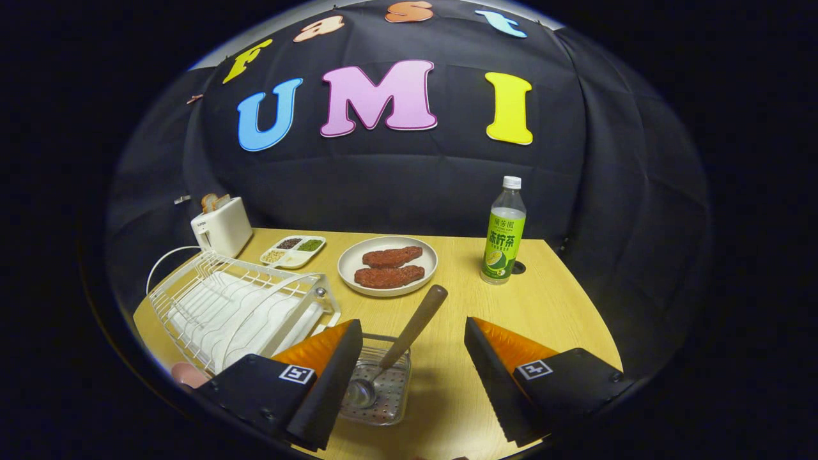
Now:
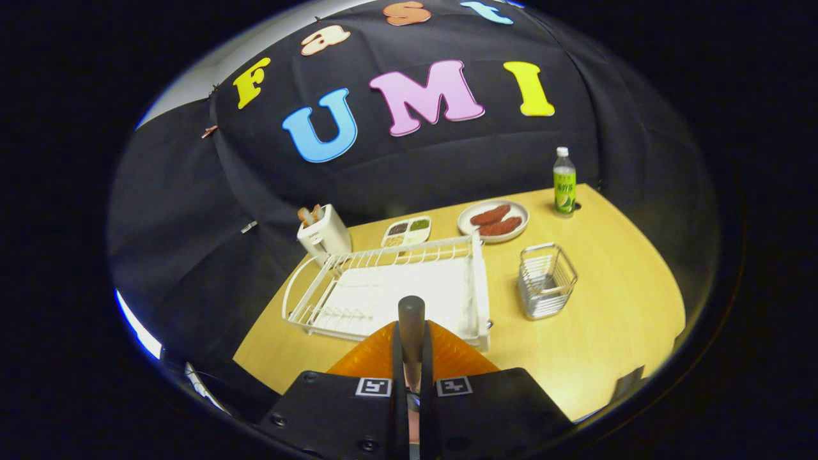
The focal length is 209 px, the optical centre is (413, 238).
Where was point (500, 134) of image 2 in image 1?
[448, 156]
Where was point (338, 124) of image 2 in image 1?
[278, 115]
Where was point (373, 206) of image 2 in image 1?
[286, 211]
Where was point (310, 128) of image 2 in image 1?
[256, 114]
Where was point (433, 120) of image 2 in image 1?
[371, 125]
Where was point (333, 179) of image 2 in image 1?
[258, 171]
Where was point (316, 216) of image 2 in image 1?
[215, 205]
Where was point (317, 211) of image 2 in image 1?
[222, 201]
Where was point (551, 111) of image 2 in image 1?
[527, 139]
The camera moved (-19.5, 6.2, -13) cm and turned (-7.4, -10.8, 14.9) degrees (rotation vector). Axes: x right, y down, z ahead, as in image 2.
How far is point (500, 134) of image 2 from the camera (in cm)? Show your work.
Match in image 1: (448, 156)
Lens distortion: too large to triangulate
Depth by eye ≈ 61.9 cm
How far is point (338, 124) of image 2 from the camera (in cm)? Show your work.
Match in image 1: (278, 115)
Lens distortion: too large to triangulate
Depth by eye ≈ 63.6 cm
